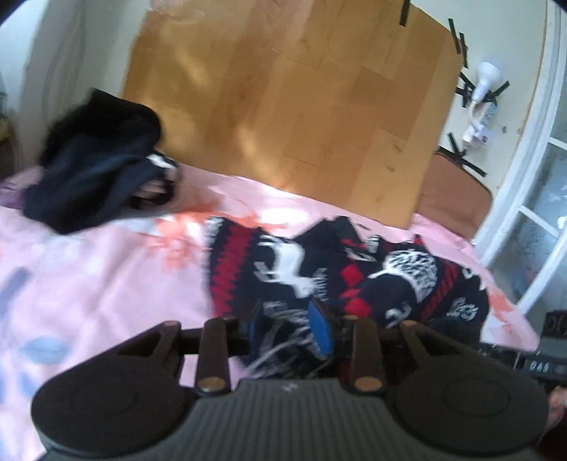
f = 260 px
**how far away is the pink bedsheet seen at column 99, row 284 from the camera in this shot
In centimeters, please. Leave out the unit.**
21

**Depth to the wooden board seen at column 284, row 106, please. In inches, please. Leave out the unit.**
21

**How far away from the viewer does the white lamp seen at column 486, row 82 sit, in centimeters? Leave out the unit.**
49

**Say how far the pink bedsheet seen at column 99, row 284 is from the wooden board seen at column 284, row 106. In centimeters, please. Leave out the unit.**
50

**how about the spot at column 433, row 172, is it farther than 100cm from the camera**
No.

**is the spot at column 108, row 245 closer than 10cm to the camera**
No.

